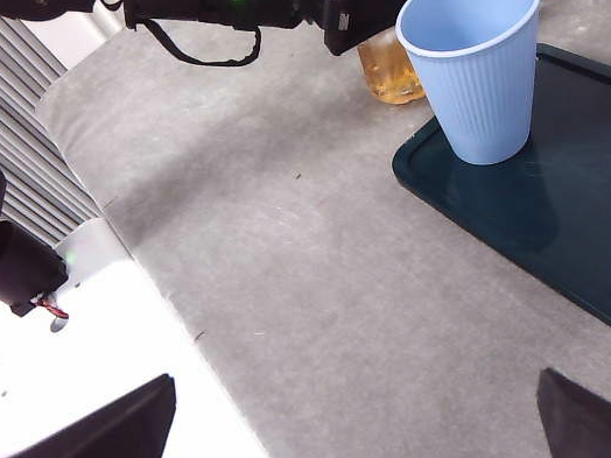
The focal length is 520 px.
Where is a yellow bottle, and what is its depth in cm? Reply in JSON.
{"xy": [392, 82], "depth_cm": 42.2}
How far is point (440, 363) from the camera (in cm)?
31.5
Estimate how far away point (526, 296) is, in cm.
31.8
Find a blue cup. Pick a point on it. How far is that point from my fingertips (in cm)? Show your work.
Where the fingertips would meet: pixel (360, 388), depth: about 12.3 cm
Blue cup: pixel (468, 35), depth: about 35.6 cm
Forward = object depth - fingertip depth = 35.6 - 12.3 = 23.3 cm
Right of the fingertips: about 7.4 cm
Down from the fingertips: about -18.3 cm
Straight-line distance = sqrt(forward^2 + right^2 + down^2) = sqrt(23.3^2 + 7.4^2 + (-18.3)^2) = 30.5 cm
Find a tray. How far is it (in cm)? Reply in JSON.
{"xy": [574, 210], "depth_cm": 33.5}
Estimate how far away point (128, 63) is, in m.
0.687
